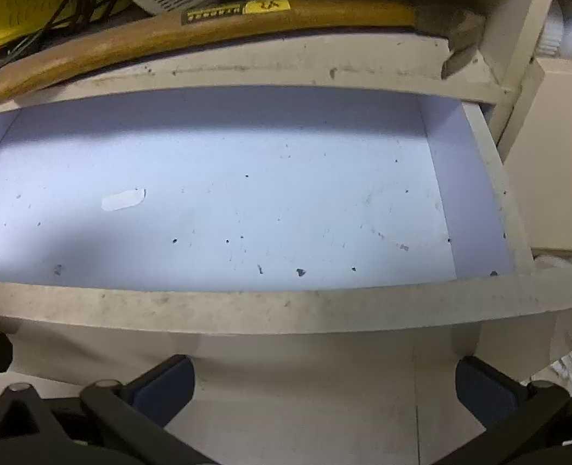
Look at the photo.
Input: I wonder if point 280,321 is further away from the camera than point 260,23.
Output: Nope.
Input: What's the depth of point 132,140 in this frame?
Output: About 31.1 centimeters from the camera.
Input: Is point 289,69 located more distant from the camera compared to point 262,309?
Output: Yep.
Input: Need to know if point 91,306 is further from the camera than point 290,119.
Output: Nope.
